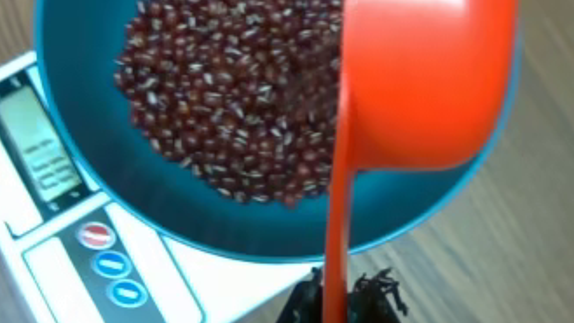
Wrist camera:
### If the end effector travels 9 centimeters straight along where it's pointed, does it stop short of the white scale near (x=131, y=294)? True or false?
true

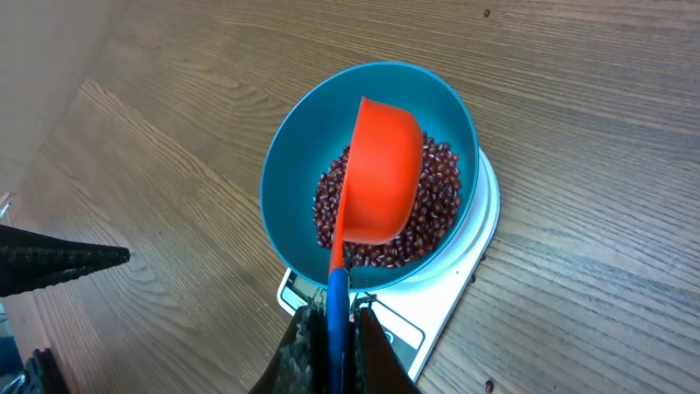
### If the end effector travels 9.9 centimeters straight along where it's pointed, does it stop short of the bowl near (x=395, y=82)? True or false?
true

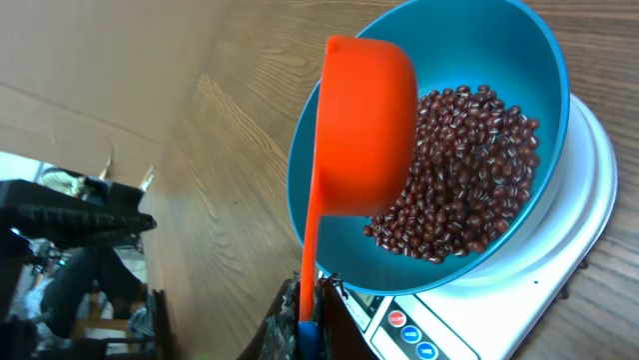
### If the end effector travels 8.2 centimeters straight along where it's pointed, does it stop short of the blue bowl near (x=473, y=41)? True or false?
true

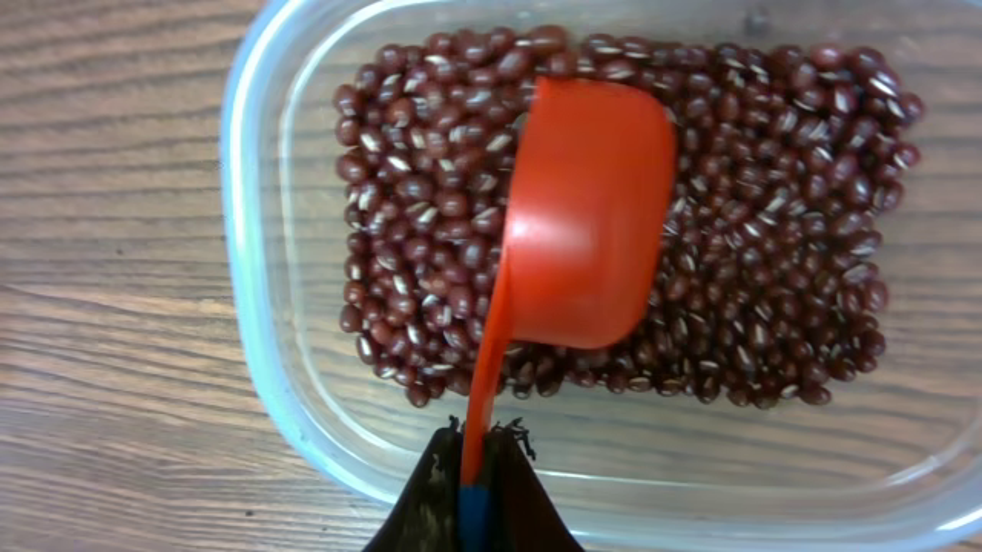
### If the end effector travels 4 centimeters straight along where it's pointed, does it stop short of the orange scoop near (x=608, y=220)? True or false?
false

